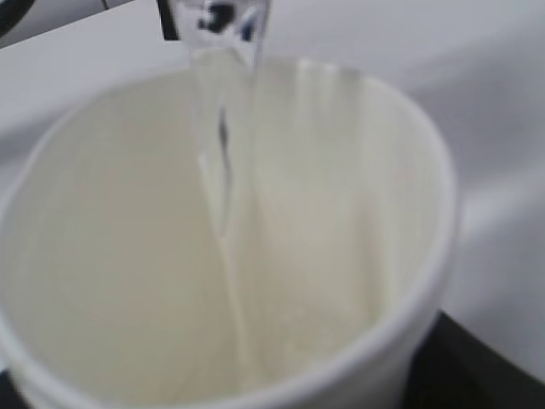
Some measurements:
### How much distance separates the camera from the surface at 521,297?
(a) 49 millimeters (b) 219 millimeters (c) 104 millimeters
b

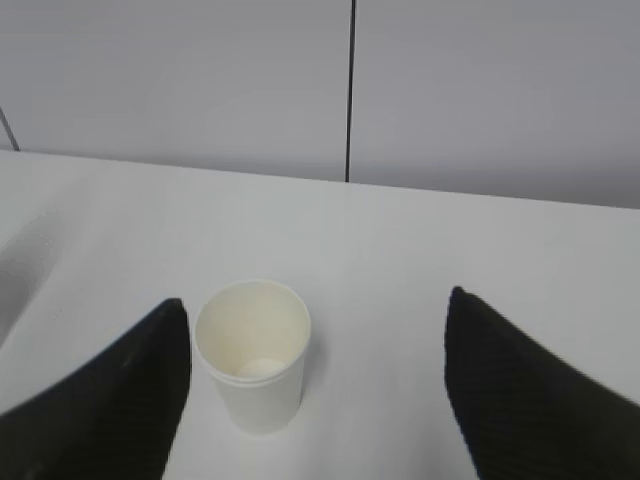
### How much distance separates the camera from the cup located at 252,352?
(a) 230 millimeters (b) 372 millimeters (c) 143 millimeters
b

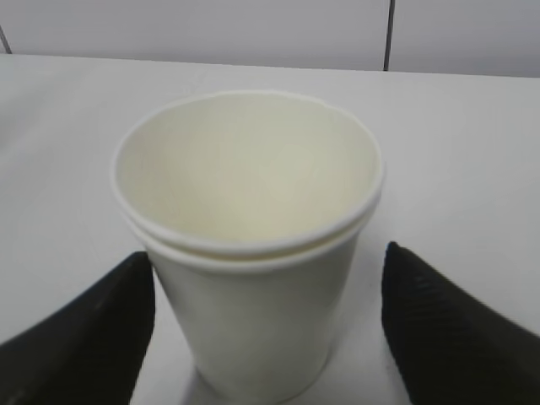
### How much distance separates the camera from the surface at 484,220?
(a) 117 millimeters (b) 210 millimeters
b

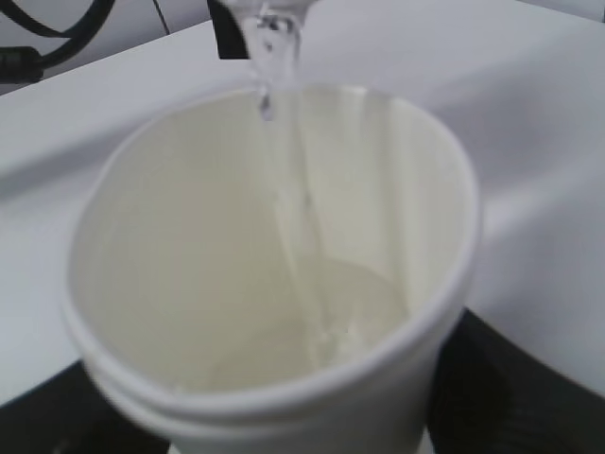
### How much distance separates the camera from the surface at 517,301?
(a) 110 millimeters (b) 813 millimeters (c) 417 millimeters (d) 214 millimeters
d

